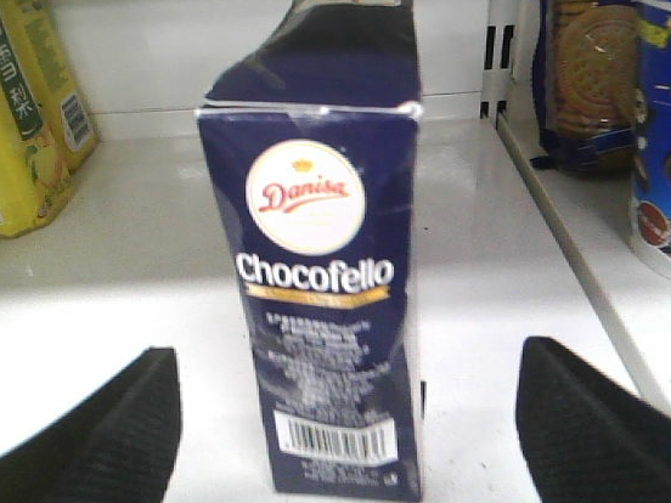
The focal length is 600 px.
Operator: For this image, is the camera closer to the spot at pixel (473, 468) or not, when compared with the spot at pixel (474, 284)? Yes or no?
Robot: Yes
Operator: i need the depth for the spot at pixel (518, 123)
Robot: 400 mm
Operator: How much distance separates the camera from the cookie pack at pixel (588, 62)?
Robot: 300 mm
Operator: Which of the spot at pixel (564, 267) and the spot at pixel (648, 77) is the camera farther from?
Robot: The spot at pixel (564, 267)
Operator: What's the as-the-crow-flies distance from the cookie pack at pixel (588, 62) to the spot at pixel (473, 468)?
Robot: 216 mm
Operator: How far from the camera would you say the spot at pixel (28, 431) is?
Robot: 219 mm
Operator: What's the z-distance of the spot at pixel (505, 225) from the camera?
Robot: 302 mm
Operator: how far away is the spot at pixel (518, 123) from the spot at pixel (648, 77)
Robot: 183 mm
